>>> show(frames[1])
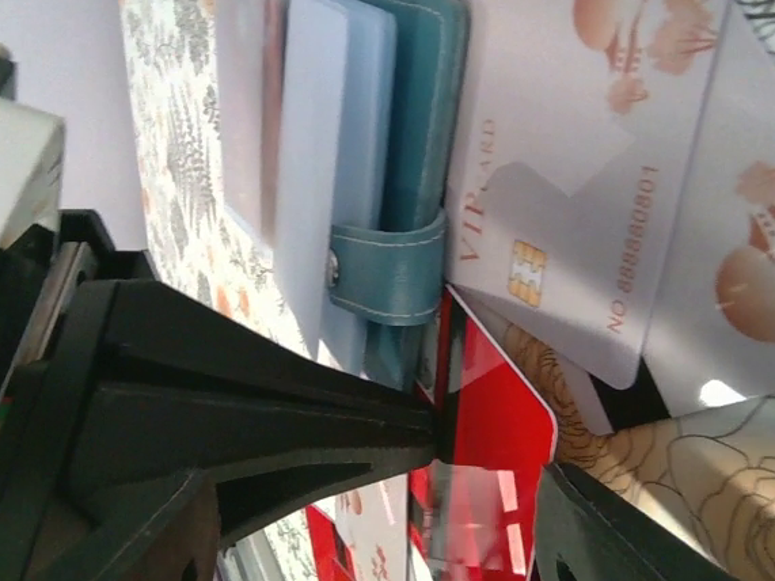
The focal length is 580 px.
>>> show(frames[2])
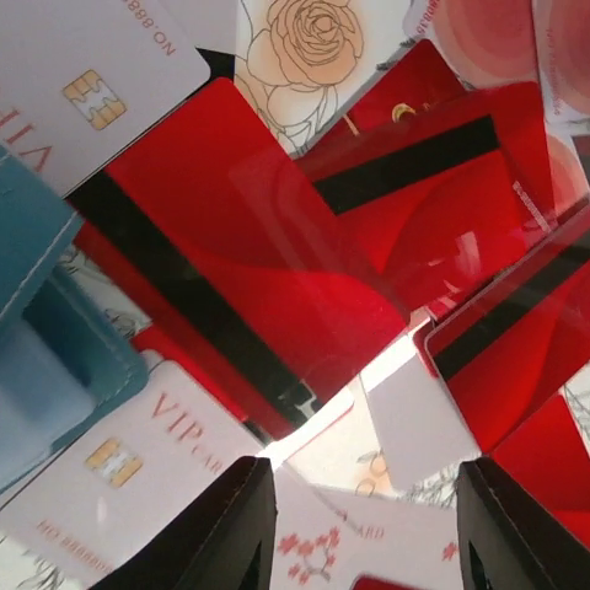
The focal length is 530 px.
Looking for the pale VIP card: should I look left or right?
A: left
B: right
A

